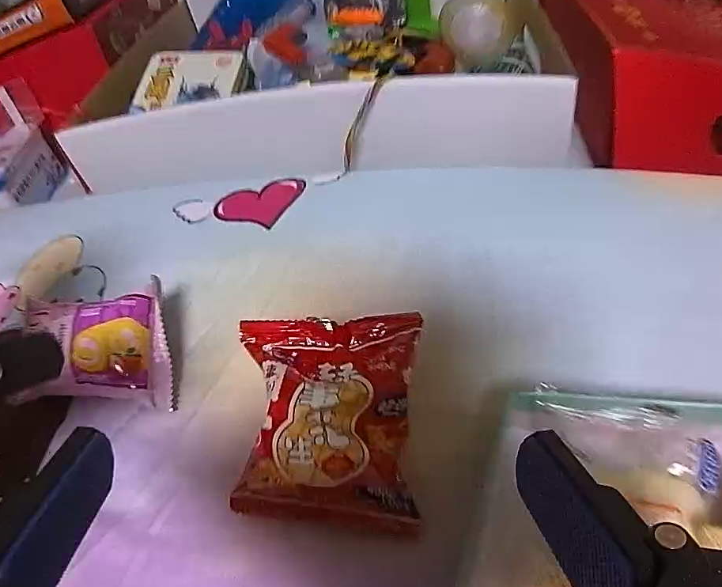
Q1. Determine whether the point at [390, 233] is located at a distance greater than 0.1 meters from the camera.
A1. yep

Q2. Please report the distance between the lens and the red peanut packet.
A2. approximately 0.166 meters

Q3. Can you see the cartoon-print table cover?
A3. yep

